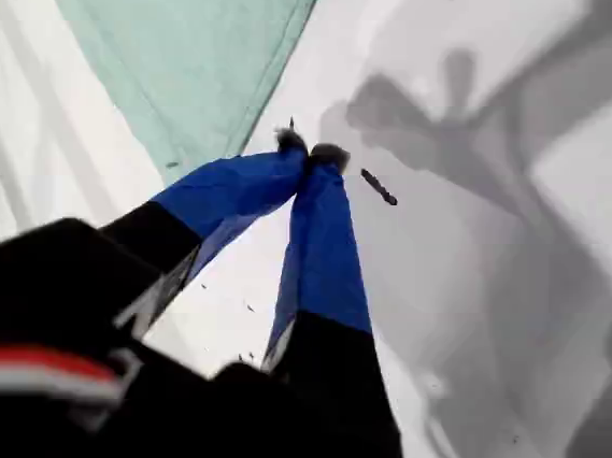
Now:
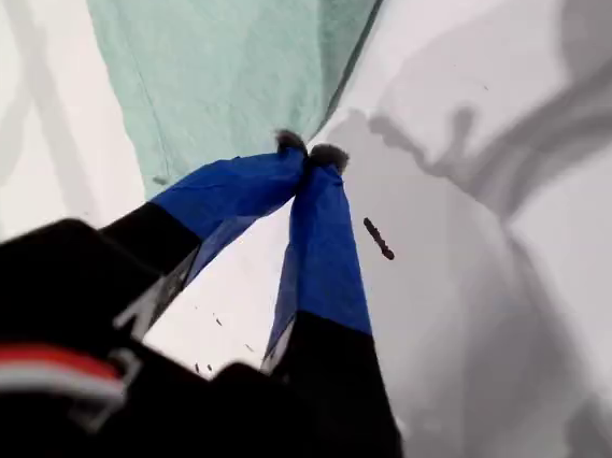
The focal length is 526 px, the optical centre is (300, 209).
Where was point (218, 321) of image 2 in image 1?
[250, 308]
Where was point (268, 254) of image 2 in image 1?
[276, 225]
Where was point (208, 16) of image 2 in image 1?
[173, 4]
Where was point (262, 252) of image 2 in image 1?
[271, 225]
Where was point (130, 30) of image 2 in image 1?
[114, 43]
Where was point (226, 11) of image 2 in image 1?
out of view
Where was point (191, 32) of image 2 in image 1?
[163, 25]
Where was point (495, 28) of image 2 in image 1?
out of view
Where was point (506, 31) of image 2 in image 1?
out of view
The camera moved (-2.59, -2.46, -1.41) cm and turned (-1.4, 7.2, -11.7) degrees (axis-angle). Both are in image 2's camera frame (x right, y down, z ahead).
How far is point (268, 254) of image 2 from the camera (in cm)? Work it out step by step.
Match in image 1: (276, 225)
Lens distortion: small
With the camera's turn undone = (276, 225) rotated by (1.4, -7.2, 11.7) degrees = (208, 200)
Parallax in x = 208 - 268 = -60 px
Pixels from centre = 208 - 300 = -92 px
Depth = (focal length * move right - pixels from centre * move ahead) / parallax = (526 * (-2.59) - (-92) * (-1.41)) / (-60) = (-1362.34 - 129.72) / (-60) = -1492.06 / (-60) = 24.9 cm
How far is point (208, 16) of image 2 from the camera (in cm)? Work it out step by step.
Match in image 1: (173, 4)
Lens distortion: small
With the camera's turn undone = (173, 4) rotated by (1.4, -7.2, 11.7) degrees = (148, -48)
Parallax in y = -48 - 16 = -64 px
Pixels from centre = -48 - 209 = -257 px
Depth = (focal length * move down - pixels from centre * move ahead) / parallax = (526 * (-2.46) - (-257) * (-1.41)) / (-64) = (-1293.96 - 362.37) / (-64) = -1656.33 / (-64) = 25.9 cm
